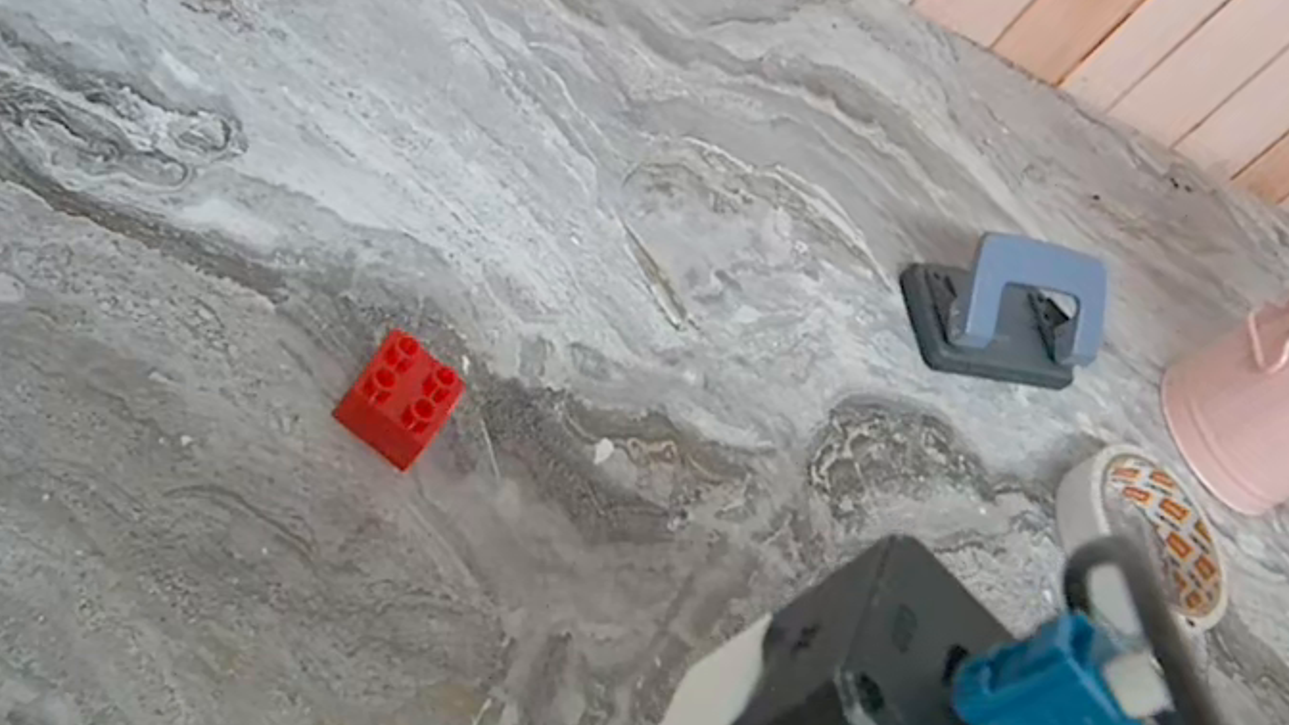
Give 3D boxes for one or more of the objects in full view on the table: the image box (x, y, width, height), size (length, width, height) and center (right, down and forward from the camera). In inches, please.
1. red toy brick: [336, 330, 128, 140], [1.2, 1.1, 0.9], [-3.3, 0.5, 17.3] in

